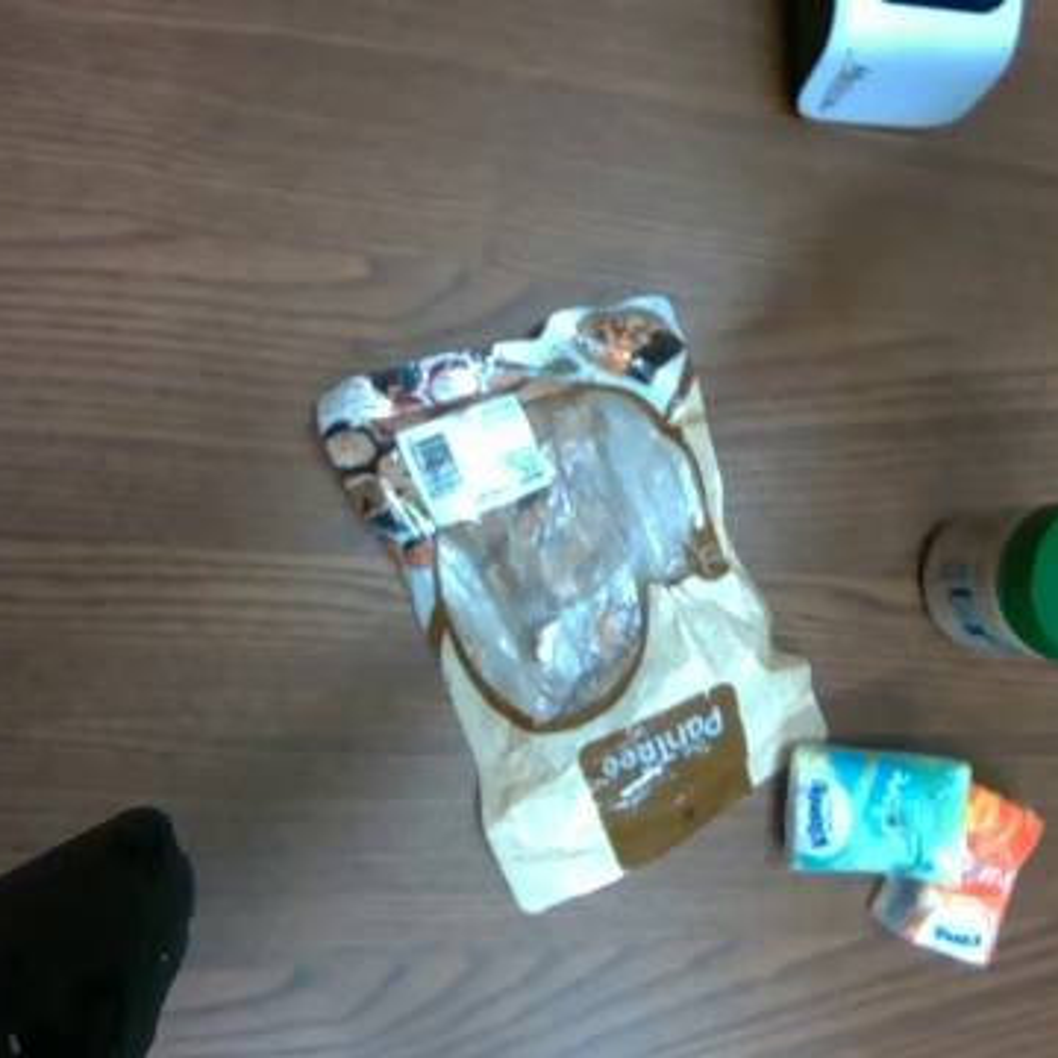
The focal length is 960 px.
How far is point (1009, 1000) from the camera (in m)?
0.462
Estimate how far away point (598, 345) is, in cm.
39.0
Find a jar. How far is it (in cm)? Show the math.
Position in the image: (1044, 577)
Opposite edges: (1043, 509), (1043, 656)
Apparent span = 656 - 509 = 147 px
Real span: about 6.0 cm
Distance from the camera = focal length * real span / apparent span = 960 * 6.0 / 147 = 39.2 cm
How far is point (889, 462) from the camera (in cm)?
45.3
